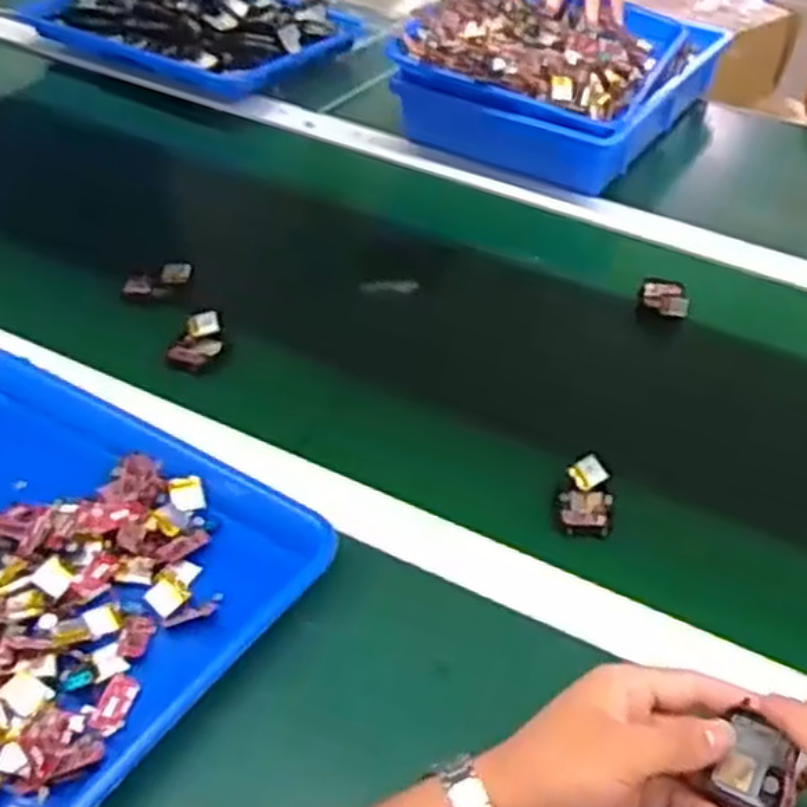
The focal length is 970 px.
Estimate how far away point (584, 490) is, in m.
0.633
